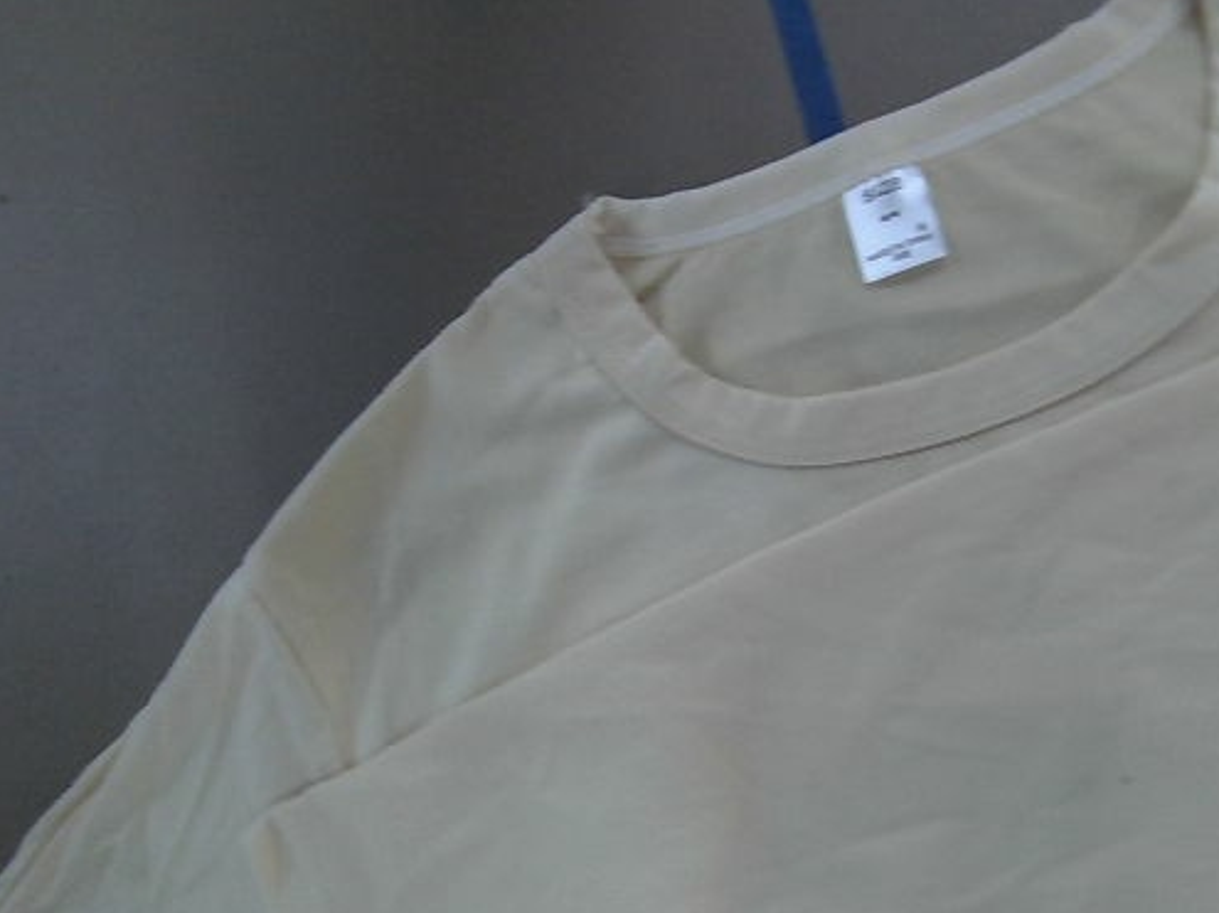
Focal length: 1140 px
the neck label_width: 0.8 inches.
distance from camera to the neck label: 11.2 inches.
